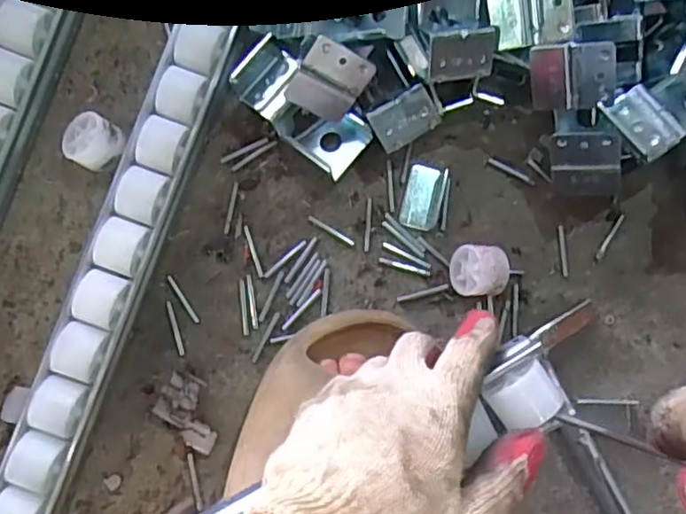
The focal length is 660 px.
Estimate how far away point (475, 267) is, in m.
0.442
